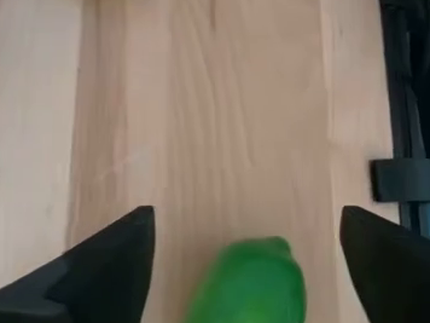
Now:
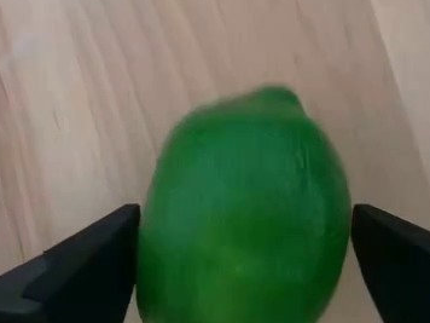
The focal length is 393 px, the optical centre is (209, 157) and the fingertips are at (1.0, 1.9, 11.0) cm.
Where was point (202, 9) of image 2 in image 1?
[242, 168]
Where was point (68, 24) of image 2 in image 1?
[166, 153]
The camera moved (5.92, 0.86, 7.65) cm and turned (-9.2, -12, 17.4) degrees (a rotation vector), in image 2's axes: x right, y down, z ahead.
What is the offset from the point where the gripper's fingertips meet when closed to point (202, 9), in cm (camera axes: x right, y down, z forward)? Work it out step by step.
In image 1: (242, 168)
Lens distortion: small
Corrected for the turn = (242, 168) rotated by (9.2, 12, -17.4) degrees = (319, 81)
Disparity in x = 319 - 202 = 117 px
Pixels from centre = 319 - 209 = 110 px
Depth = (focal length · move right - pixels from centre · move ahead) / disparity = (393 · 5.92 - 110 · 7.65) / 117 = (2326.56 - 841.5) / 117 = 1485.06 / 117 = 12.7 cm
Right of the camera = (x - centre x) · depth / focal length = (202 - 209) · 12.7 / 393 = -0.2 cm
Down from the camera = (y - centre y) · depth / focal length = (9 - 157) · 12.7 / 393 = -4.8 cm
Offset = (right, down, depth) - fingertips = (-0.2, -4.8, 12.7) - (1.0, 1.9, 11.0) = (-1.2, -6.7, 1.7) cm
Would the fingertips close on that exact spot? no
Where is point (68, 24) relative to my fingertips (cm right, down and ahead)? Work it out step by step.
In image 1: (166, 153)
Lens distortion: small
Corrected for the turn = (166, 153) rotated by (9.2, 12, -17.4) degrees = (239, 91)
Disparity in x = 239 - 68 = 171 px
Pixels from centre = 239 - 209 = 30 px
Depth = (focal length · move right - pixels from centre · move ahead) / disparity = (393 · 5.92 - 30 · 7.65) / 171 = (2326.56 - 229.5) / 171 = 2097.06 / 171 = 12.3 cm
Right of the camera = (x - centre x) · depth / focal length = (68 - 209) · 12.3 / 393 = -4.4 cm
Down from the camera = (y - centre y) · depth / focal length = (24 - 157) · 12.3 / 393 = -4.2 cm
Offset = (right, down, depth) - fingertips = (-4.4, -4.2, 12.3) - (1.0, 1.9, 11.0) = (-5.4, -6.1, 1.3) cm
Would the fingertips close on that exact spot? no
